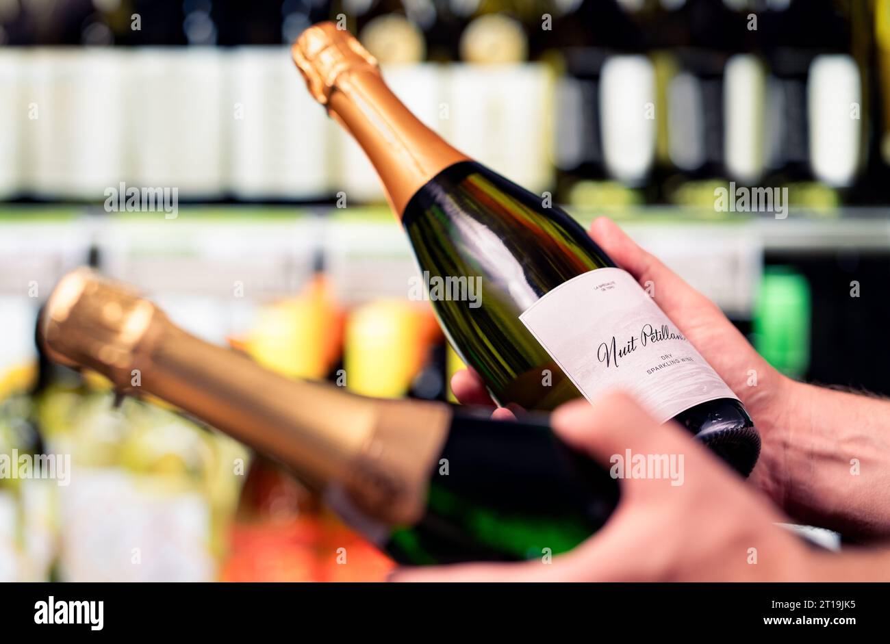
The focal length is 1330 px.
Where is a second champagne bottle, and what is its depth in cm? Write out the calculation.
Location: (521, 272)
Edges: (293, 54), (745, 474)
Apparent span = sqrt((745 - 293)^2 + (474 - 54)^2) = 617 px
True span ≈ 31.0 cm
Distance = focal length * true span / apparent span = 1330 * 31.0 / 617 = 66.8 cm
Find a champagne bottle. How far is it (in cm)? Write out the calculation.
Location: (347, 438)
Edges: (44, 313), (592, 531)
Apparent span = sqrt((592 - 44)^2 + (531 - 313)^2) = 590 px
True span ≈ 22.3 cm
Distance = focal length * true span / apparent span = 1330 * 22.3 / 590 = 50.3 cm
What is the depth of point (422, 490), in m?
0.504
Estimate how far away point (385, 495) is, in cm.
49.8
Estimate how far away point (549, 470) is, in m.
0.507
